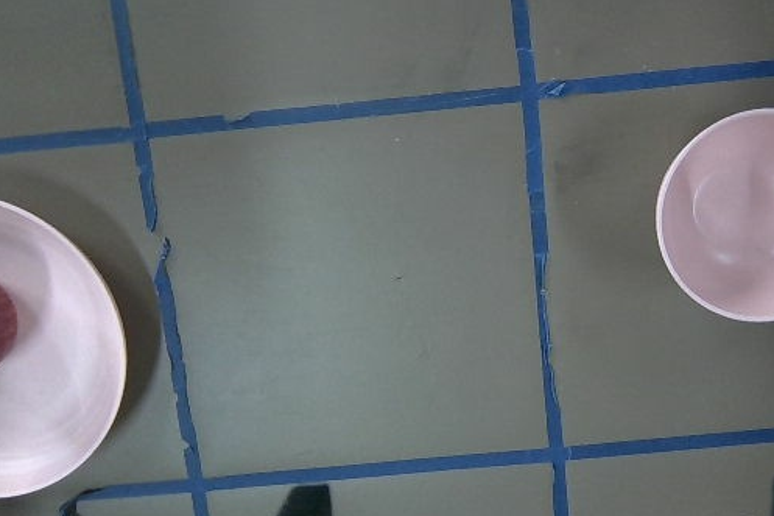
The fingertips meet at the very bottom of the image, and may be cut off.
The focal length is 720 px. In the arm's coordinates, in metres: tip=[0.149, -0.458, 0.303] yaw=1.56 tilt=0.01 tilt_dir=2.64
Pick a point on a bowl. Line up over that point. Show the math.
Bowl: pixel (765, 195)
Where the gripper would land: (514, 284)
Gap right in the image ≈ 0.156 m
Gap up in the image ≈ 0.055 m
Image right, in the arm's axes = (cos(yaw), sin(yaw)) = (cos(1.56), sin(1.56)) = (0.011, 1.000)
Image up, in the arm's axes = (-sin(yaw), cos(yaw)) = (-1.000, 0.011)
Move = gap right × image right + gap up × image up = 0.156 × (0.011, 1.000) + 0.055 × (-1.000, 0.011) = (-0.053, 0.157) m
Target = tip + move = (0.149, -0.458) + (-0.053, 0.157) = (0.096, -0.301) m
Length of the move = √((-0.053)² + 0.157²) = 0.166 m
Lined up before the move (within 0.02 m)? 0.166 ≥ 0.02, so no
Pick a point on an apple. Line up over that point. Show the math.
Apple: pixel (3, 312)
Where the gripper would land: (514, 284)
Gap right in the image ≈ -0.319 m
Gap up in the image ≈ -0.009 m
Image right, in the arm's axes = (cos(yaw), sin(yaw)) = (cos(1.56), sin(1.56)) = (0.011, 1.000)
Image up, in the arm's axes = (-sin(yaw), cos(yaw)) = (-1.000, 0.011)
Move = gap right × image right + gap up × image up = -0.319 × (0.011, 1.000) + (-0.009) × (-1.000, 0.011) = (0.005, -0.319) m
Target = tip + move = (0.149, -0.458) + (0.005, -0.319) = (0.154, -0.777) m
Length of the move = √(0.005² + (-0.319)²) = 0.319 m
Lined up before the move (within 0.02 m)? 0.319 ≥ 0.02, so no
